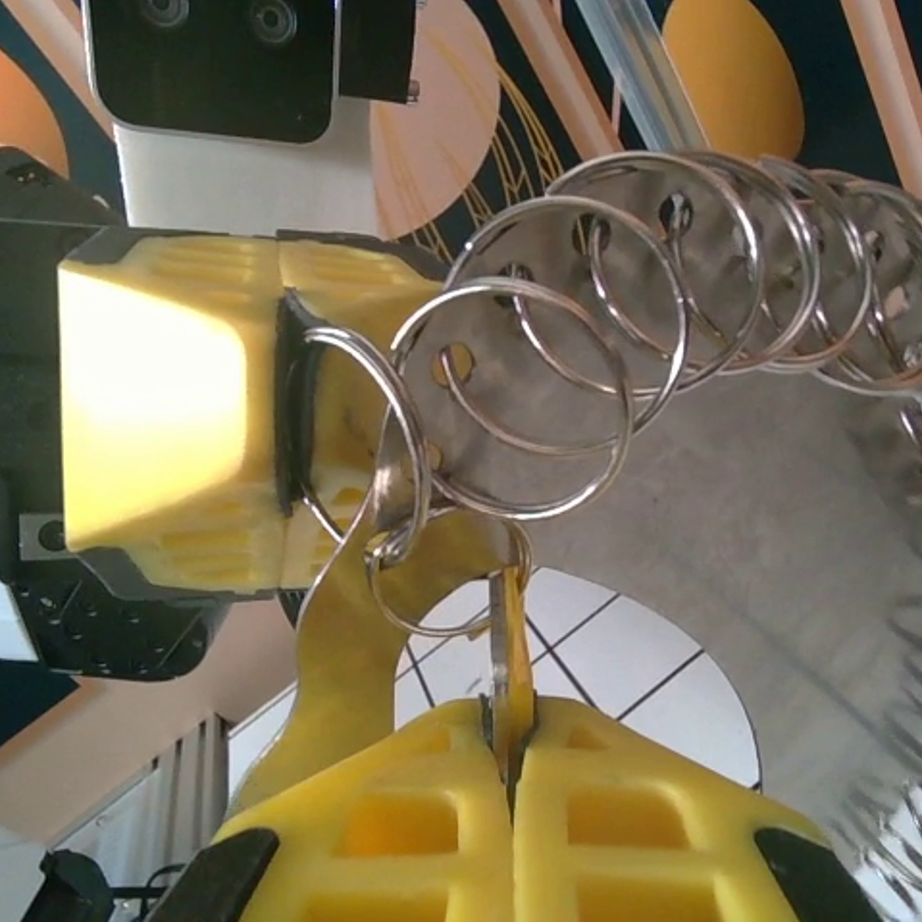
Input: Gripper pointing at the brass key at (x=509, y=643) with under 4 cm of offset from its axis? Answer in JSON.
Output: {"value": true}
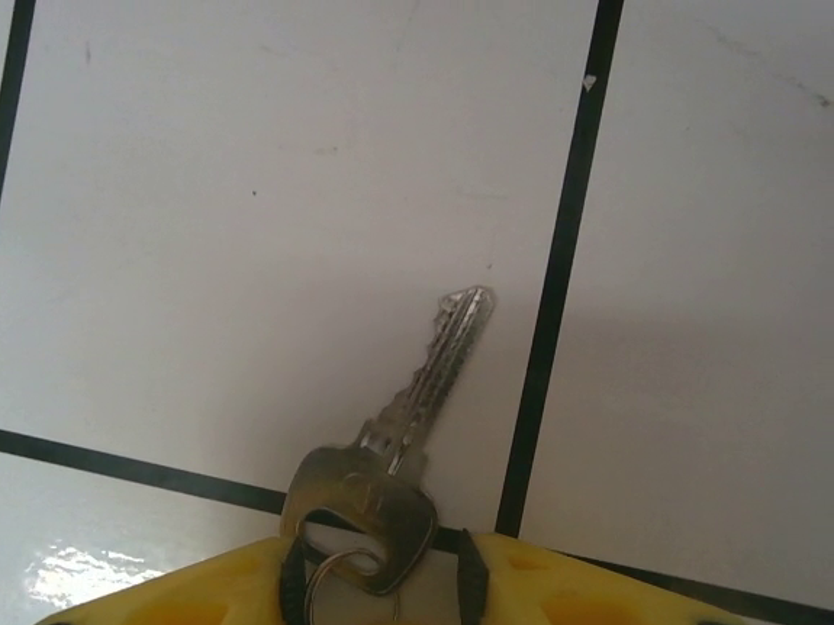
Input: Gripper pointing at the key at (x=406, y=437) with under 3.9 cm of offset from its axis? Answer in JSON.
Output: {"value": true}
